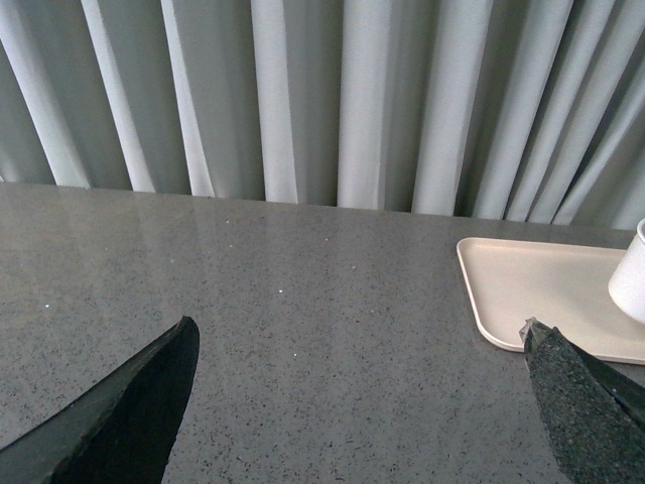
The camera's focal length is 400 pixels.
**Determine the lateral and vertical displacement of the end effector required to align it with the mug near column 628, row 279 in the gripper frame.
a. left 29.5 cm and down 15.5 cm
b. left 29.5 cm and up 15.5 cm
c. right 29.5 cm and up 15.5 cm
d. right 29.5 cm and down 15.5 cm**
d. right 29.5 cm and down 15.5 cm

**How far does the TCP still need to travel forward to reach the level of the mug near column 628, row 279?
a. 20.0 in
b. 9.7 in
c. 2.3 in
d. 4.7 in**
b. 9.7 in

